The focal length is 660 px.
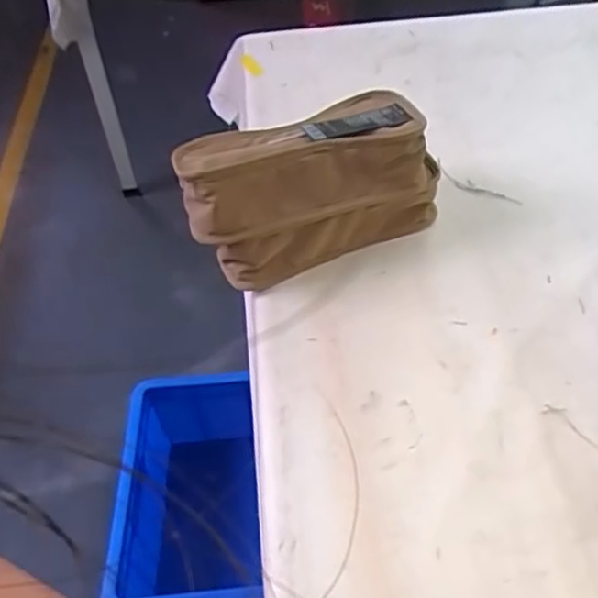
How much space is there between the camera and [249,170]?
0.48 metres

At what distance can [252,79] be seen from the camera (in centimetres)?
76.2

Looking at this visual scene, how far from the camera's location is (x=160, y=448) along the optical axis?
3.666 feet

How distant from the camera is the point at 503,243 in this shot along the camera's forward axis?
21.32 inches

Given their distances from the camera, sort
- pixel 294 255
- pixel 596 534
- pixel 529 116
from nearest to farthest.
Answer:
pixel 596 534
pixel 294 255
pixel 529 116

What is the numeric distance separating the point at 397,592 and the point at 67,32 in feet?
4.73

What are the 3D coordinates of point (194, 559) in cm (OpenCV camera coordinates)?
(-16.2, 40.7, 107.0)

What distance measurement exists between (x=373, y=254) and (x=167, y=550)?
730 mm

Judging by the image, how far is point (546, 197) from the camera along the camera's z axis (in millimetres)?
570

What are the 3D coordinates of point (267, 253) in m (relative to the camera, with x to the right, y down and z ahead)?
(-0.024, -0.035, 0.509)

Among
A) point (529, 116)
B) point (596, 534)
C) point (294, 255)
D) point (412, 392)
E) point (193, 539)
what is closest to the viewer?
point (596, 534)

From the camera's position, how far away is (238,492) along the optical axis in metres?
1.10

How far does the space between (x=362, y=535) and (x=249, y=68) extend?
0.55 meters

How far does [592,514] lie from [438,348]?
5.77 inches

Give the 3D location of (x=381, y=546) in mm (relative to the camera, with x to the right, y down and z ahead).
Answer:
(49, 145, 394)

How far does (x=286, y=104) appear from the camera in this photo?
0.80m

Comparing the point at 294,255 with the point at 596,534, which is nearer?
the point at 596,534

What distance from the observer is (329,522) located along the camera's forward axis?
1.325ft

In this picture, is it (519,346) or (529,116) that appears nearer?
(519,346)

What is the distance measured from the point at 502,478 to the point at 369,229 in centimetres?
22.1

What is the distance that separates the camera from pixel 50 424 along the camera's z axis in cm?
164.9

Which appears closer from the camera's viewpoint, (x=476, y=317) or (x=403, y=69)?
(x=476, y=317)
